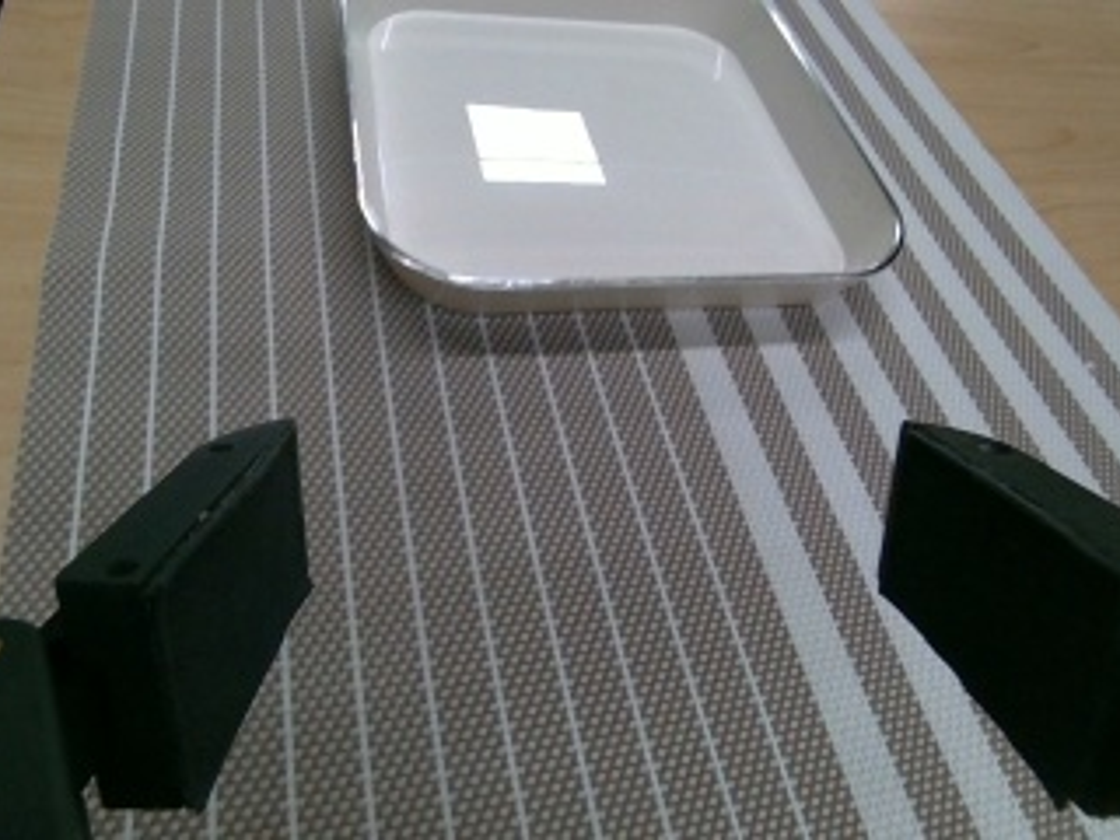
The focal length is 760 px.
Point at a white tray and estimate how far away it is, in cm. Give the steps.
Location: (610, 148)
Endpoints: (355, 155), (862, 155)
Size in pixels = 862 - 355 = 507 px
True size ≈ 15.2 cm
Depth = focal length × true size / size in pixels = 760 × 15.2 / 507 = 22.8 cm
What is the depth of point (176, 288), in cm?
18.2
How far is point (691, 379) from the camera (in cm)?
19.4
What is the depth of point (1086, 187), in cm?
27.5
